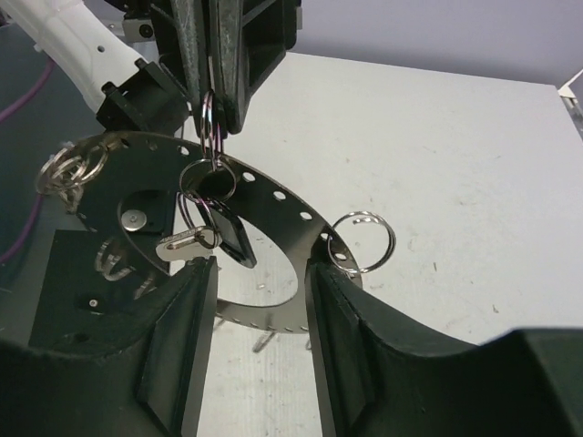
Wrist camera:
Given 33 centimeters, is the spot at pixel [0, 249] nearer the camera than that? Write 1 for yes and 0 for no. 0
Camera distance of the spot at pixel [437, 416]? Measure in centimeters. 4.9 centimeters
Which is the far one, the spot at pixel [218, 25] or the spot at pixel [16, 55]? the spot at pixel [16, 55]
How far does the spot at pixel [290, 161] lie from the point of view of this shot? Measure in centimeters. 57.2 centimeters
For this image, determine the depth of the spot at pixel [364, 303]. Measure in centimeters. 9.9 centimeters
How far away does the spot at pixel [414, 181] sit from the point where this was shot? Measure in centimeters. 60.6 centimeters
